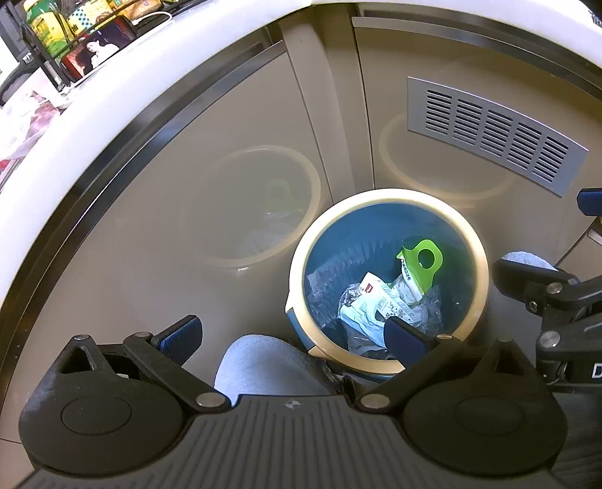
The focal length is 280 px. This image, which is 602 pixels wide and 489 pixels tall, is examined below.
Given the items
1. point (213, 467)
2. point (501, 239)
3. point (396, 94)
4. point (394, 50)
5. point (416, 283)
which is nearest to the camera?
point (213, 467)

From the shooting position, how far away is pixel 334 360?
34.0 centimetres

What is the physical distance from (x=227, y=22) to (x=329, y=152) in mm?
265

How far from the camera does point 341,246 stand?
492 mm

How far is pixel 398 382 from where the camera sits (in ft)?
0.23

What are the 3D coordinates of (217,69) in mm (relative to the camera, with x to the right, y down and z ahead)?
(-73, -168, 207)

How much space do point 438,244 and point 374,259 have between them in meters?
0.15

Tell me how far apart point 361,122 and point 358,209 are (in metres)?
0.14

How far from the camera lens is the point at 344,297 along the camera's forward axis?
587mm

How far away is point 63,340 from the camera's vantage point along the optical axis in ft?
0.60

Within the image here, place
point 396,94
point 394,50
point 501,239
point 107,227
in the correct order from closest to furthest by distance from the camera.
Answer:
point 107,227 → point 394,50 → point 396,94 → point 501,239

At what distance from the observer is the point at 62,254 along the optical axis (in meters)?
0.17

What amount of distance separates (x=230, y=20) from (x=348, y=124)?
0.26m

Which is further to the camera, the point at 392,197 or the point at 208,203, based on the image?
the point at 392,197

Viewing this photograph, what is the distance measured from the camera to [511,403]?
4.8cm

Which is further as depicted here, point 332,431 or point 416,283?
point 416,283

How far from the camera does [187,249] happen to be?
10.98 inches

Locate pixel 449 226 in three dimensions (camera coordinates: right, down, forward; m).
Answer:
(0.237, -0.045, 0.396)

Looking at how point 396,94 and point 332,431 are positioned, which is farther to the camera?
point 396,94

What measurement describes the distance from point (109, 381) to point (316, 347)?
1.064 feet

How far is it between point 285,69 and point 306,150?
0.406 feet

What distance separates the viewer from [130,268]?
0.23 m

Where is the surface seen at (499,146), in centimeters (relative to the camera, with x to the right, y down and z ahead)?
(24.2, -13.1, 25.9)
